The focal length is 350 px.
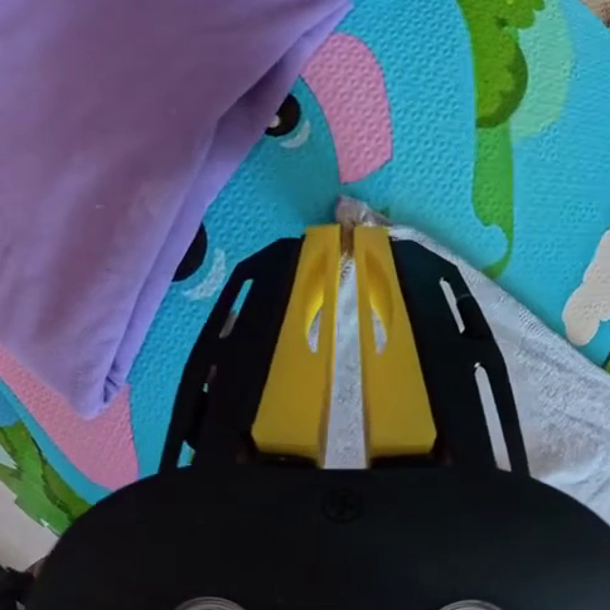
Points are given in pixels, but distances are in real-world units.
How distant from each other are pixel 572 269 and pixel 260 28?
0.277 metres

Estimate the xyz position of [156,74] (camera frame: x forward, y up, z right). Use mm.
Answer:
(154, 118, -83)

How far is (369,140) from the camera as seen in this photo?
0.696 feet

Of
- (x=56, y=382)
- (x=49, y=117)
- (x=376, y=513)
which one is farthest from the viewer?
(x=56, y=382)

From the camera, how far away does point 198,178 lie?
19.8cm

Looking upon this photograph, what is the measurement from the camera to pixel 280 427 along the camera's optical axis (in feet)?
0.223

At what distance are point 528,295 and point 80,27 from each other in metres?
0.362

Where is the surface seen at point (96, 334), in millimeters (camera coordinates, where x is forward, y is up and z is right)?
(203, -23, -129)

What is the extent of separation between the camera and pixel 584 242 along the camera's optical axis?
0.715 ft

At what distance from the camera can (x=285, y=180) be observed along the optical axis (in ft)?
0.731

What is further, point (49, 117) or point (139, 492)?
point (49, 117)

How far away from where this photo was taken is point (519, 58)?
185 millimetres

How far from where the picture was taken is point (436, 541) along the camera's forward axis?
1.81 inches

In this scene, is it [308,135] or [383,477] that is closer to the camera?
[383,477]

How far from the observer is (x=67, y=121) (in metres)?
0.164

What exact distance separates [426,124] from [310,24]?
0.332 feet

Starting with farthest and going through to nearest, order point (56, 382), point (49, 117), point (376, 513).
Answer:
point (56, 382), point (49, 117), point (376, 513)

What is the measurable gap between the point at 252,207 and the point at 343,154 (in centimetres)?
7.0

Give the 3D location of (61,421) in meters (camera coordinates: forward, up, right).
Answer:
(0.291, -0.120, -0.230)

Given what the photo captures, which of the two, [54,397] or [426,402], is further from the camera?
[54,397]

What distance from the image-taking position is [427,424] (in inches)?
2.58

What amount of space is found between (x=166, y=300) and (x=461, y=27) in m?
0.294

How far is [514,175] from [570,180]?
0.051 m
